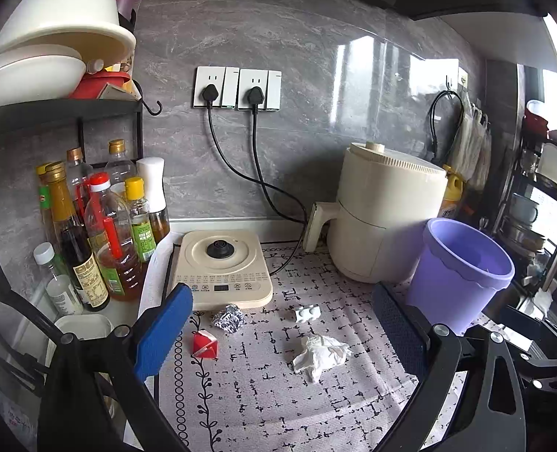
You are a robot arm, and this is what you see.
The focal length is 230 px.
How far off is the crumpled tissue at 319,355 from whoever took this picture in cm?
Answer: Roughly 26.6 cm
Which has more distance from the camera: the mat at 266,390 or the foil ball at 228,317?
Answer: The foil ball
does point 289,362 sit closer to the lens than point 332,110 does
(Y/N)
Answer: Y
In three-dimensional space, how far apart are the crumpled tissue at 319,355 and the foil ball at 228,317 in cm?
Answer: Roughly 13.7 cm
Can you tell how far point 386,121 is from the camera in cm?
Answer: Roughly 50.0 cm
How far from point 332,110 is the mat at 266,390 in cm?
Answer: Roughly 54.5 cm
